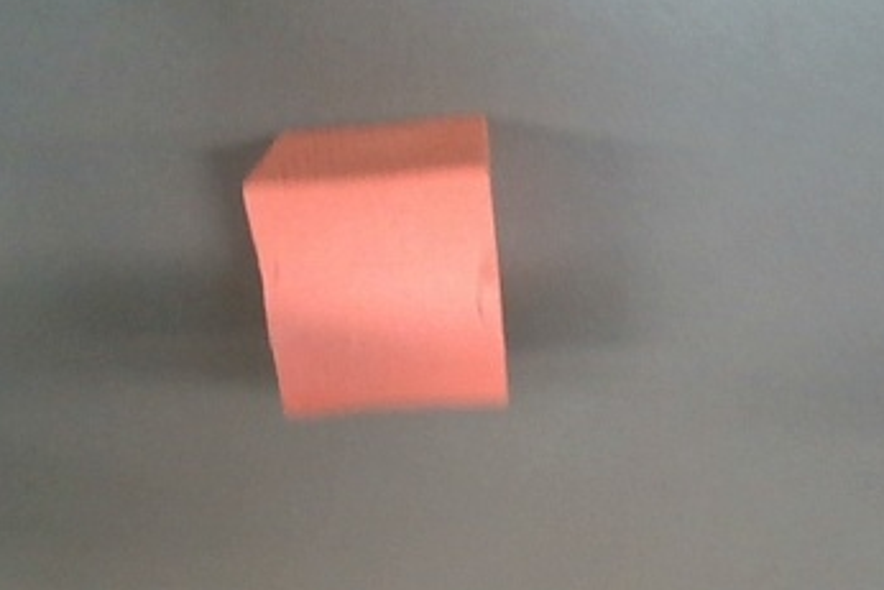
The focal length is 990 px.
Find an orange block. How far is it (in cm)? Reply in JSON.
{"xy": [371, 220], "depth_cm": 24.4}
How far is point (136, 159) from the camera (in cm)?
29.4
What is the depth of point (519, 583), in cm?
35.7
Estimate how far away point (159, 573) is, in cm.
36.2
